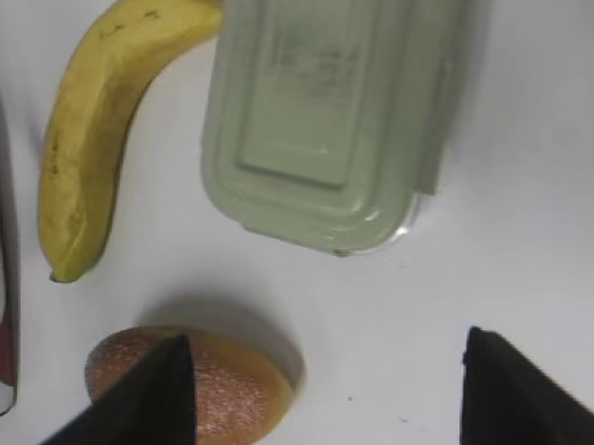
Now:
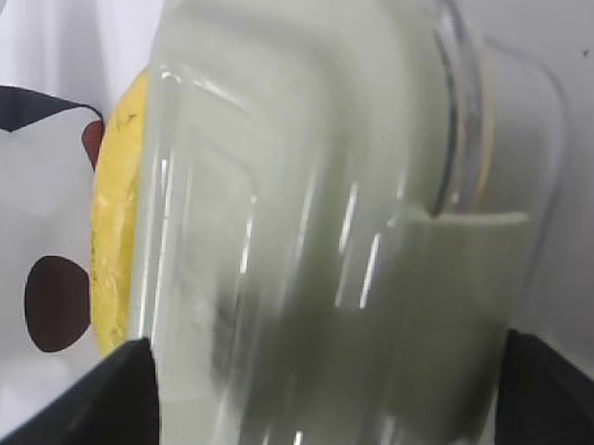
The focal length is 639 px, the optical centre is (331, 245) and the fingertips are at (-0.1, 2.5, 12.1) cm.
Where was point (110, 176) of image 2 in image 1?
[81, 78]
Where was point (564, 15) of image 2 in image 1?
out of view
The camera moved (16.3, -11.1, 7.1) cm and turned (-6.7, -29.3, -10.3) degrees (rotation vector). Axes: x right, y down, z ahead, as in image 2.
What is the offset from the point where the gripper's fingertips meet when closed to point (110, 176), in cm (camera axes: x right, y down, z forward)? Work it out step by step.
In image 1: (81, 78)
Lens distortion: small
Without the rotation = (81, 78) rotated by (6.7, 29.3, 10.3) degrees = (456, -8)
Shift in x = 456 - 110 = 346 px
Pixels from centre = 456 - 331 = 125 px
Depth = (focal length * move right - pixels from centre * move ahead) / shift = (639 * 16.3 - 125 * 7.1) / 346 = (10415.7 - 887.5) / 346 = 9528.2 / 346 = 27.5 cm
Right of the camera = (x - centre x) * depth / focal length = (110 - 331) * 27.5 / 639 = -9.5 cm
Down from the camera = (y - centre y) * depth / focal length = (176 - 245) * 27.5 / 639 = -3.0 cm
From the fingertips = (right, down, depth) - fingertips = (-9.5, -3.0, 27.5) - (-0.1, 2.5, 12.1) = (-9.4, -5.5, 15.4) cm
Between the fingers? no
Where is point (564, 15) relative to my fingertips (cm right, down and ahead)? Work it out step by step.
In image 1: out of view, so can't triangulate
Depth by eye ≈ 12.9 cm
Right of the camera = (x - centre x) * depth / focal length = (564 - 331) * 12.9 / 639 = 4.7 cm
Down from the camera = (y - centre y) * depth / focal length = (15 - 245) * 12.9 / 639 = -4.6 cm
From the fingertips = (right, down, depth) - fingertips = (4.7, -4.6, 12.9) - (-0.1, 2.5, 12.1) = (4.8, -7.1, 0.8) cm
Between the fingers? no
